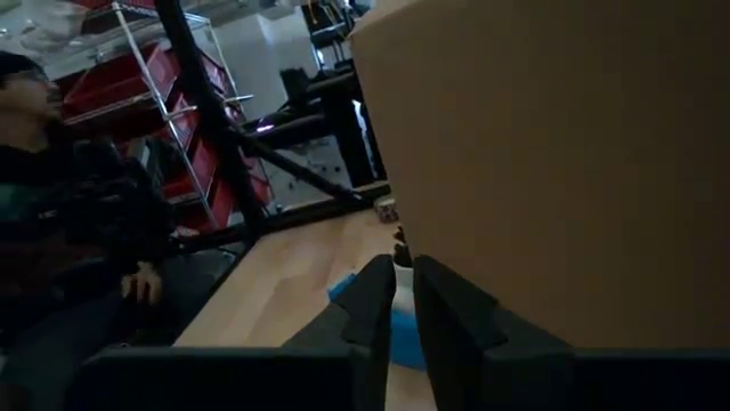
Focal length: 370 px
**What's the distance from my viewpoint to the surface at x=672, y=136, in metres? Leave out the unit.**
0.104

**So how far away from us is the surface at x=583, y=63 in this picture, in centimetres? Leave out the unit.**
10.6

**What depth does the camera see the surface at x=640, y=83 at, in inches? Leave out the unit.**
4.1

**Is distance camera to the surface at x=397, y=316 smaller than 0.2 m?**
no

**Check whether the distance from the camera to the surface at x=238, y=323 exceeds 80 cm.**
no

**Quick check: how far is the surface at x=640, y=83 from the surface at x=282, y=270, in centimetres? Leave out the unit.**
58.5

